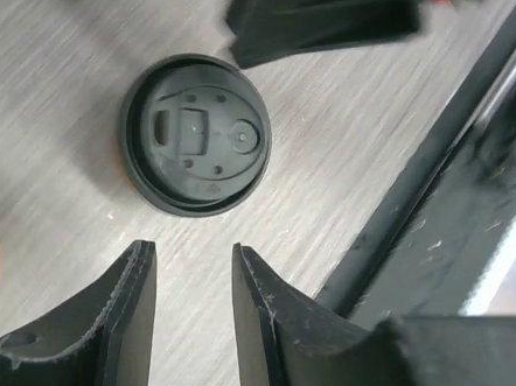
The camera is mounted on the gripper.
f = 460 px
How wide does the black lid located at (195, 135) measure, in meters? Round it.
Approx. 0.08 m
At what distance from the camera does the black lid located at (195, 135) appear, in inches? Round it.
Approx. 9 in
